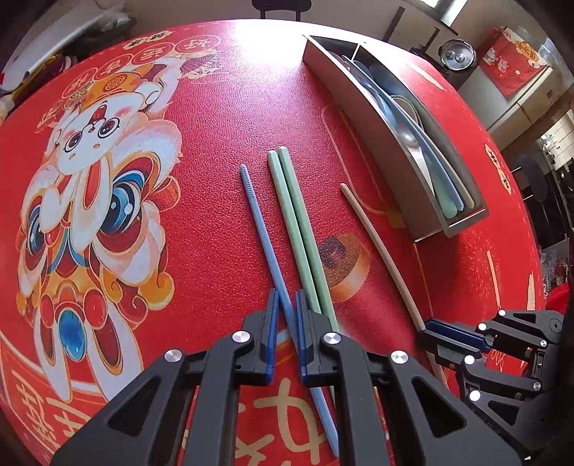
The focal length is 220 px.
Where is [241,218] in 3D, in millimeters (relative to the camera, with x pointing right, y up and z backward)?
(-29, 13, -142)

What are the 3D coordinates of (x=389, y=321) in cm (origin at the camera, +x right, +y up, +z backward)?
(7.5, -5.9, -13.8)

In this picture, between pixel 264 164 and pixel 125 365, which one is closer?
pixel 125 365

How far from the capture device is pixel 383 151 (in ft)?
0.538

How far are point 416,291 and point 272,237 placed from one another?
0.392ft

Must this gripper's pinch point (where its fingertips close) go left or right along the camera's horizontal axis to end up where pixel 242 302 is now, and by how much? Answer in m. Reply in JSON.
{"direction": "left", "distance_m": 0.025}

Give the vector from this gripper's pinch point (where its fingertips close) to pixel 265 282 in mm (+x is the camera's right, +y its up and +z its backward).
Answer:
(-12, 8, -2)

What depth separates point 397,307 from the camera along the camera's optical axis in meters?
0.142

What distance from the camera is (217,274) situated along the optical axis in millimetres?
129

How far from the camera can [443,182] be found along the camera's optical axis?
0.164 metres

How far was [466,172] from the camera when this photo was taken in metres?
0.155

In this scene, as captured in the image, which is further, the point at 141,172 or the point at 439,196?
the point at 439,196

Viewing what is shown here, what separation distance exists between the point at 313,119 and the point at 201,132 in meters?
0.102

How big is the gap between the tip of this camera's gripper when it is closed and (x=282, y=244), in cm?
3.3

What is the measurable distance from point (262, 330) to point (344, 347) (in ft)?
0.111

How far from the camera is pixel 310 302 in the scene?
0.422 feet

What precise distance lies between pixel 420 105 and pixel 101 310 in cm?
34.4

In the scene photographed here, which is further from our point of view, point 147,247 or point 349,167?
point 349,167

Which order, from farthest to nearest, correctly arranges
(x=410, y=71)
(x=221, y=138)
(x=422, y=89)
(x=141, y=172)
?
1. (x=410, y=71)
2. (x=422, y=89)
3. (x=221, y=138)
4. (x=141, y=172)

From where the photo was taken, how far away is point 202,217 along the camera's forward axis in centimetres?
13.8

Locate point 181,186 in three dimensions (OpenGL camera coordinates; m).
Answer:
(-0.073, 0.037, -0.142)

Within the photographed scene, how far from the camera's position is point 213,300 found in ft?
0.406

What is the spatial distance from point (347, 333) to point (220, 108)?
0.693ft

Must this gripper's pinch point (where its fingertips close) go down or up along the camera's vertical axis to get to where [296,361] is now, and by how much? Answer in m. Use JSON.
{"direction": "down", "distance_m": 0.040}

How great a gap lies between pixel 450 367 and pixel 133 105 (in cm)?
36.0

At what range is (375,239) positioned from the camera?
0.503 feet

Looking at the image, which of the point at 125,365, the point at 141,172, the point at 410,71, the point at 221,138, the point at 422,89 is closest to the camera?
the point at 125,365
